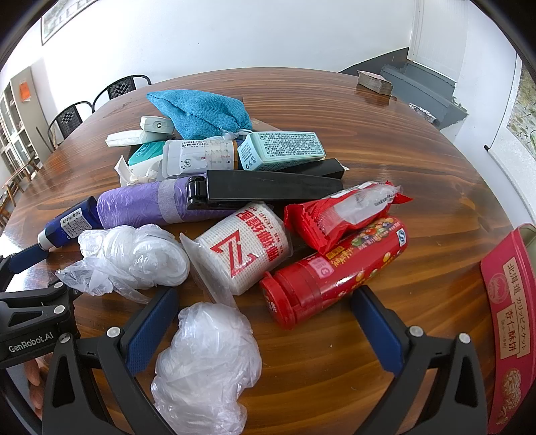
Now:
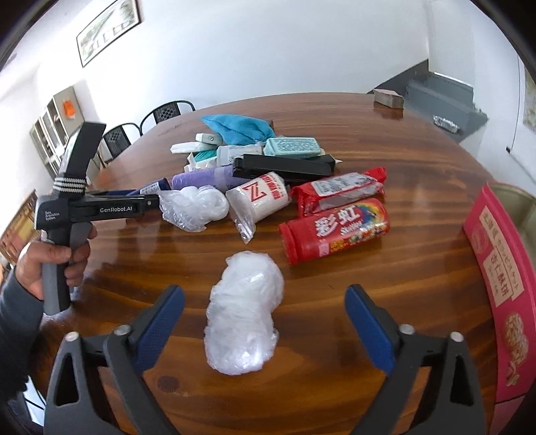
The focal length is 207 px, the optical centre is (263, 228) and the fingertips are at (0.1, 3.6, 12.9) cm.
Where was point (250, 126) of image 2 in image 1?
[215, 108]
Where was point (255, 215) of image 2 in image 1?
[236, 292]
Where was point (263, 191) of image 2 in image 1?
[251, 252]
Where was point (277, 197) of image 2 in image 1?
[274, 257]
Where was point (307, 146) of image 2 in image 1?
[308, 146]
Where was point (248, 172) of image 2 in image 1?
[216, 204]
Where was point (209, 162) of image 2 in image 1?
[151, 167]
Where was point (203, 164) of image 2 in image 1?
[142, 171]
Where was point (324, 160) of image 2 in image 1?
[330, 169]
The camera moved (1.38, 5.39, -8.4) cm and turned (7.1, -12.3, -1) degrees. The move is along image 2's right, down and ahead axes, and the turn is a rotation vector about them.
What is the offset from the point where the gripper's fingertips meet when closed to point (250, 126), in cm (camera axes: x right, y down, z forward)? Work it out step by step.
Same point in image 1: (215, 108)
Lens distortion: noticeable, but triangulation still works here
Without the rotation = (215, 108) rotated by (-7.1, 12.3, 1) degrees = (263, 142)
Disparity in y = 142 - 126 = 16 px
Pixels from centre = 142 - 228 = -86 px
Depth = (focal length * move down - pixels from centre * move ahead) / disparity = (207 * 5.39 - (-86) * (-8.4)) / 16 = (1115.73 - 722.4) / 16 = 393.33 / 16 = 24.6 cm
Right of the camera: about -1.8 cm
Down from the camera: about -13.4 cm
From the fingertips = (right, down, depth) - fingertips = (-1.8, -13.4, 24.6) - (0.1, 3.6, 12.9) = (-1.9, -17.0, 11.7) cm
Would closing now pinch that exact spot? no
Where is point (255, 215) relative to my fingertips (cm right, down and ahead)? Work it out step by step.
Same point in image 1: (236, 292)
Lens distortion: small
Without the rotation = (236, 292) rotated by (-7.1, 12.3, 1) degrees = (279, 321)
Disparity in y = 321 - 215 = 106 px
Pixels from centre = 321 - 228 = 93 px
Depth = (focal length * move down - pixels from centre * move ahead) / disparity = (207 * 5.39 - 93 * (-8.4)) / 106 = (1115.73 - (-781.2)) / 106 = 1896.93 / 106 = 17.9 cm
Right of the camera = (x - centre x) * depth / focal length = (255 - 263) * 17.9 / 207 = -0.7 cm
Down from the camera = (y - centre y) * depth / focal length = (215 - 228) * 17.9 / 207 = -1.1 cm
From the fingertips = (right, down, depth) - fingertips = (-0.7, -1.1, 17.9) - (0.1, 3.6, 12.9) = (-0.8, -4.7, 5.0) cm
Would closing now pinch that exact spot? no
